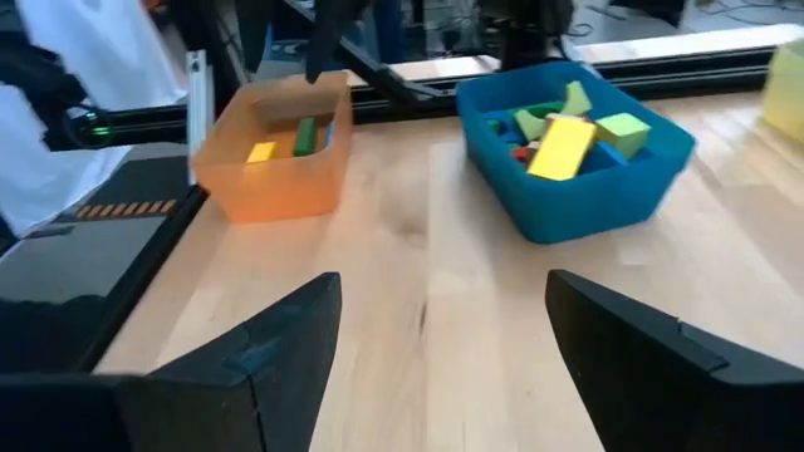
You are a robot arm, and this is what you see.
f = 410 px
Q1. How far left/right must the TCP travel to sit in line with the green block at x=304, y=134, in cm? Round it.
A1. left 12 centimetres

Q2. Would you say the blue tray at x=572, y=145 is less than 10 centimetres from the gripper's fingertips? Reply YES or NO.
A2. NO

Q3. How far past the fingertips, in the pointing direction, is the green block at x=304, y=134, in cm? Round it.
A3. 36 centimetres

